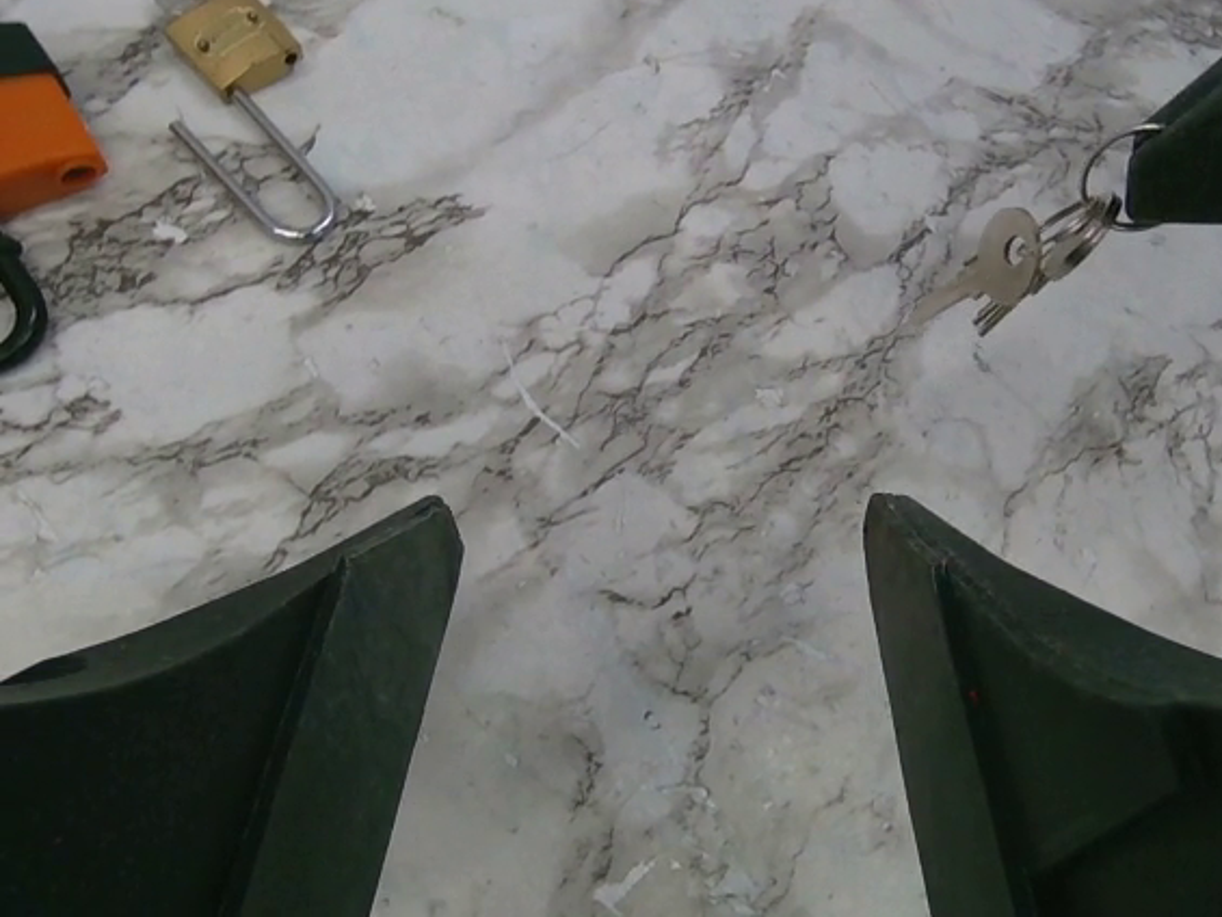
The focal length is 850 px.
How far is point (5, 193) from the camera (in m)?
0.222
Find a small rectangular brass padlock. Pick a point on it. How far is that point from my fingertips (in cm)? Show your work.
Where the fingertips would meet: pixel (658, 515), depth ≈ 14.9 cm
Small rectangular brass padlock: pixel (228, 35), depth ≈ 26.1 cm
Forward = object depth − fingertip depth = 26.1 − 14.9 = 11.2 cm
Right of the fingertips ≈ -13.9 cm
Down from the fingertips ≈ -13.5 cm
Distance = √(forward² + right² + down²) = √(11.2² + (-13.9)² + (-13.5)²) = 22.4 cm
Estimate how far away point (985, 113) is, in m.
0.402
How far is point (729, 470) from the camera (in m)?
0.282
